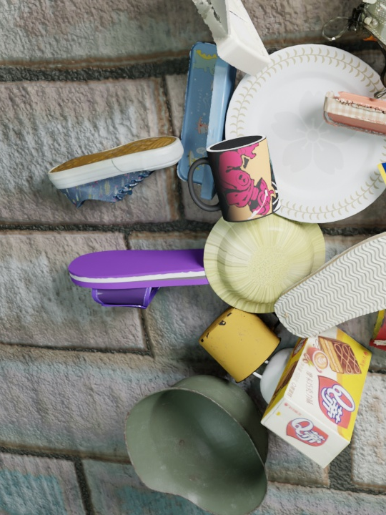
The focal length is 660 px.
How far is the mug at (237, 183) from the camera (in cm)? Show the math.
Edges: (186, 178), (274, 178)
True span across the view ≈ 11.9 cm
Apparent span = 274 - 186 = 88 px
Distance = focal length × true span / apparent span = 660 × 11.9 / 88 = 89.2 cm
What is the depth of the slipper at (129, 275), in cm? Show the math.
Edges: (71, 279), (206, 277)
True span across the view ≈ 21.7 cm
Apparent span = √((206 - 71)² + (279 - 277)²) = 135 px
Distance = focal length × true span / apparent span = 660 × 21.7 / 135 = 106.1 cm
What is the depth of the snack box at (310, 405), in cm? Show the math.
Edges: (349, 335), (297, 449)
True span across the view ≈ 18.3 cm
Apparent span = √((349 - 297)² + (449 - 335)²) = 125 px
Distance = focal length × true span / apparent span = 660 × 18.3 / 125 = 96.6 cm
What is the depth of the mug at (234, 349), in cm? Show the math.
Edges: (215, 319), (261, 366)
True span across the view ≈ 10.5 cm
Apparent span = √((261 - 215)² + (366 - 319)²) = 66 px
Distance = focal length × true span / apparent span = 660 × 10.5 / 66 = 105.0 cm
